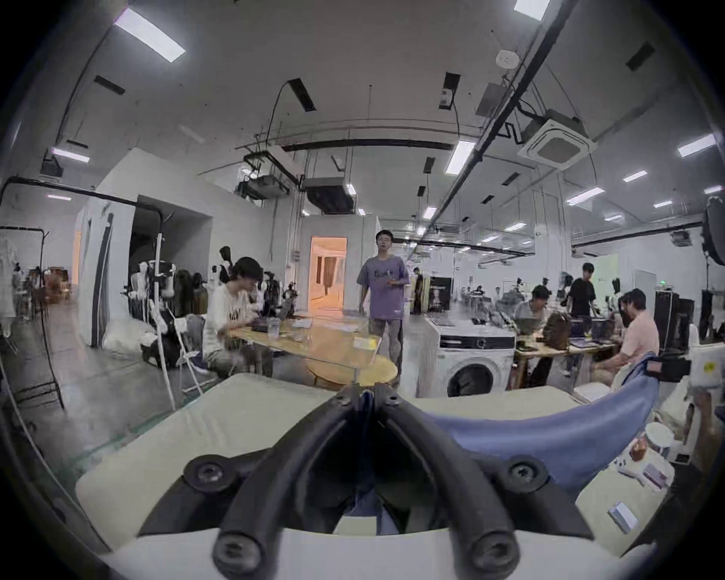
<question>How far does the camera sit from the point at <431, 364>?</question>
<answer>54.1 inches</answer>
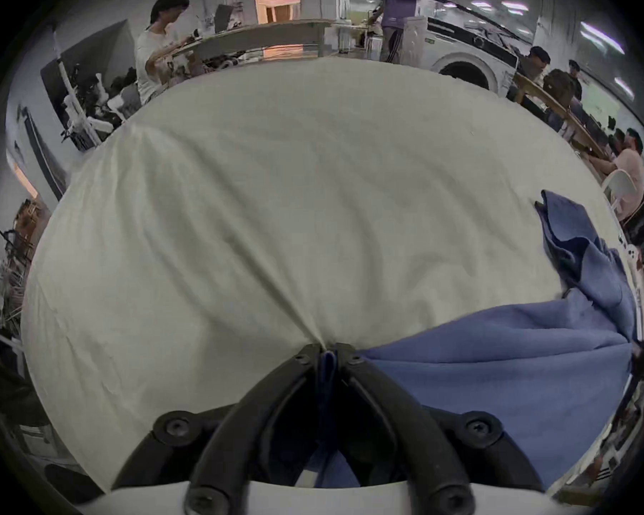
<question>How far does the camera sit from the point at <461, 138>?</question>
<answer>7.6 inches</answer>
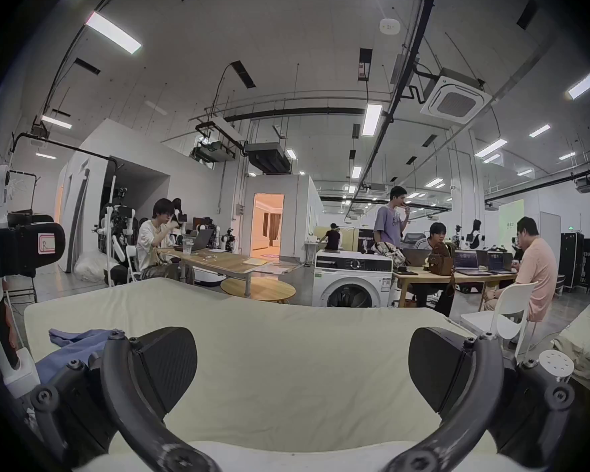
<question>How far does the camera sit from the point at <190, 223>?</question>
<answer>199.6 inches</answer>
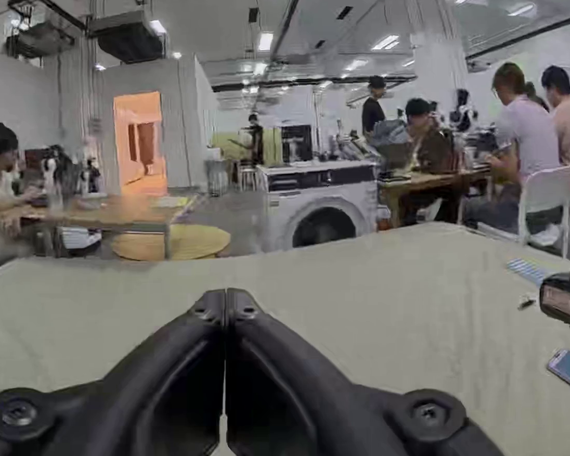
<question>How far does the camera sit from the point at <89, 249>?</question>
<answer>99.8 inches</answer>
